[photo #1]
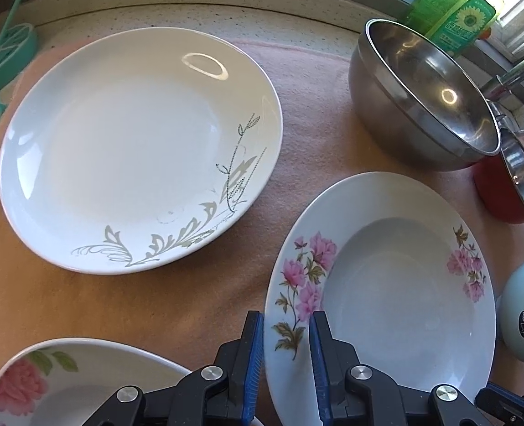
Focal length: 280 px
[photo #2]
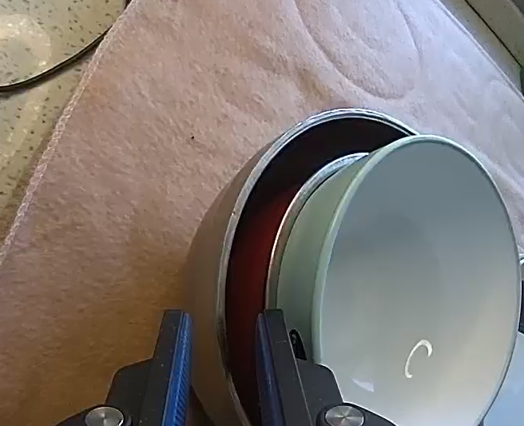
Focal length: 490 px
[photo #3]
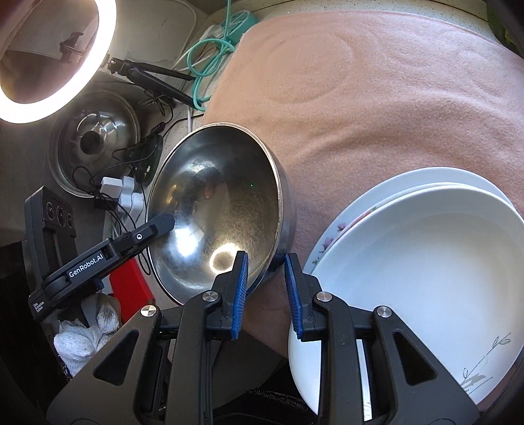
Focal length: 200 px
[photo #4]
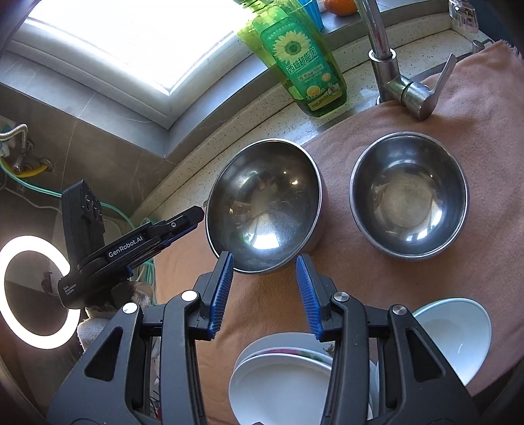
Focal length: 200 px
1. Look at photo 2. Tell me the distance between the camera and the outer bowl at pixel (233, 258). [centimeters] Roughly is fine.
14 cm.
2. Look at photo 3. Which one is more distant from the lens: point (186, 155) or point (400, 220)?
Point (186, 155).
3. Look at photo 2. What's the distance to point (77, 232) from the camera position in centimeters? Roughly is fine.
18 cm.
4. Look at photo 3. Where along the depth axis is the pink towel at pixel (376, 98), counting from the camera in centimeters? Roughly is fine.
14 cm.
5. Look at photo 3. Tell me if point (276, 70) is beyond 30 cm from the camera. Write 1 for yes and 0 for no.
0
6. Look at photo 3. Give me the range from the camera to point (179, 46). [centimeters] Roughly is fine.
35 cm.
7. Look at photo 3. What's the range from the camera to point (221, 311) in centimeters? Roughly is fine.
7 cm.
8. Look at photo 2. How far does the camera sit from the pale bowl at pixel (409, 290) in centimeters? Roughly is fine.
18 cm.
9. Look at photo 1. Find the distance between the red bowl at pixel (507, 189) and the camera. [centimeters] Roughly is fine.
19 cm.
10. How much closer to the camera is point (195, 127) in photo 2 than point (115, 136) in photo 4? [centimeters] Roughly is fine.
10 cm.
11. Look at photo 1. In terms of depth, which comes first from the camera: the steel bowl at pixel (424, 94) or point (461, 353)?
Point (461, 353).
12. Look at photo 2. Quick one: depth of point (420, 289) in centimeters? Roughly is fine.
18 cm.
